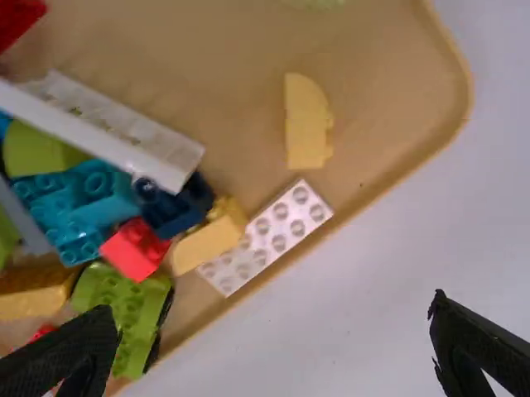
- depth reading for the tray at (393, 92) (inches): 7.4
- depth reading for the yellow curved block (inches): 6.6
- lateral correction for the tray: right
- TCP centering move for the yellow curved block (inches; use signs: + is left and down): (-0.7, -1.4)
